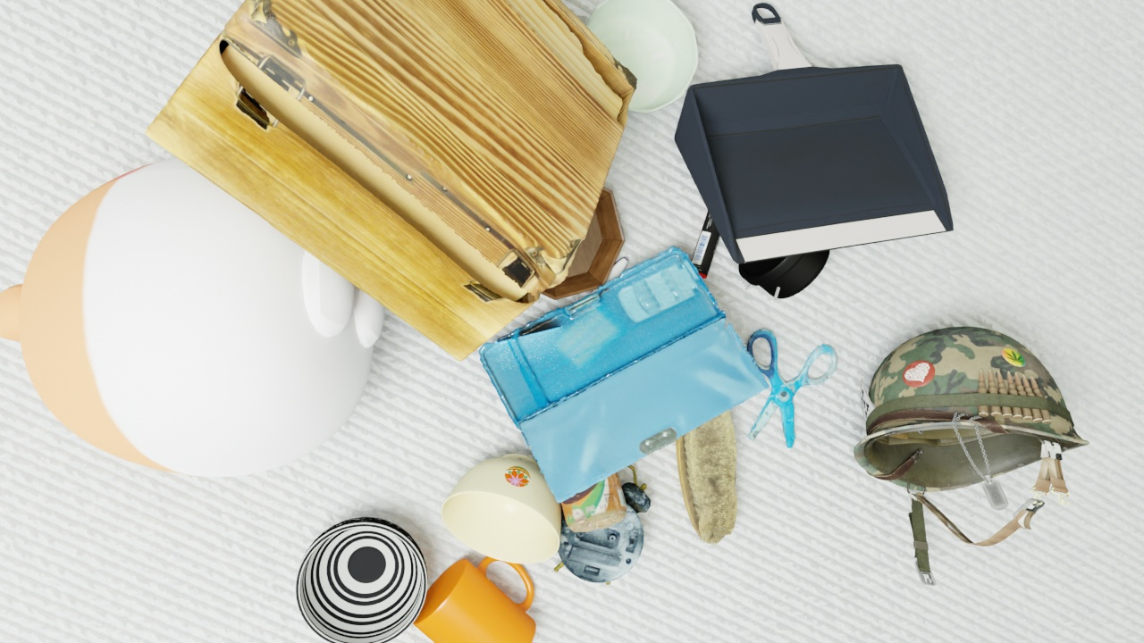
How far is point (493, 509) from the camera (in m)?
0.766
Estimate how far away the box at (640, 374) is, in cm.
78.4
